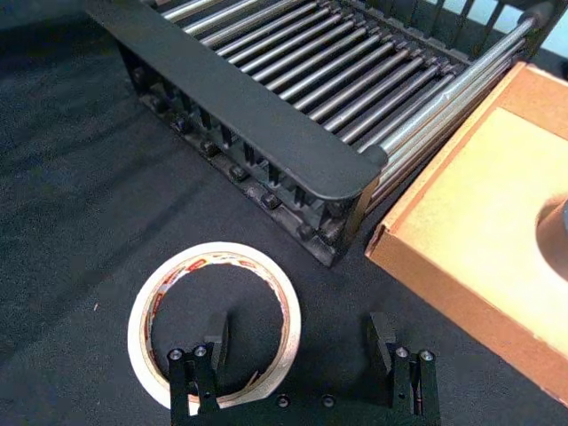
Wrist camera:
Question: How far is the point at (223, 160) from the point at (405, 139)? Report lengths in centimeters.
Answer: roughly 13 cm

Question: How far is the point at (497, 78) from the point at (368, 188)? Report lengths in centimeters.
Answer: roughly 19 cm

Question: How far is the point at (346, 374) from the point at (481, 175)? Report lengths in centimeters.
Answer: roughly 18 cm

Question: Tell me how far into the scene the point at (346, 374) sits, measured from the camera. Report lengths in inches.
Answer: roughly 7 in

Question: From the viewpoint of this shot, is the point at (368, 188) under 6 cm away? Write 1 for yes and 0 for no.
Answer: 0

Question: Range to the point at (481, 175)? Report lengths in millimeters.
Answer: roughly 258 mm

